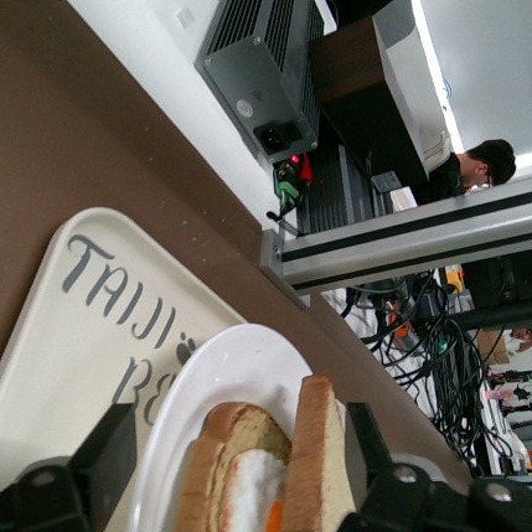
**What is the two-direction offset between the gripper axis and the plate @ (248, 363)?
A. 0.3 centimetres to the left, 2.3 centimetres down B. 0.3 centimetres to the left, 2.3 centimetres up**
A

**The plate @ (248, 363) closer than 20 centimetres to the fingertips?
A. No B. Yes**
B

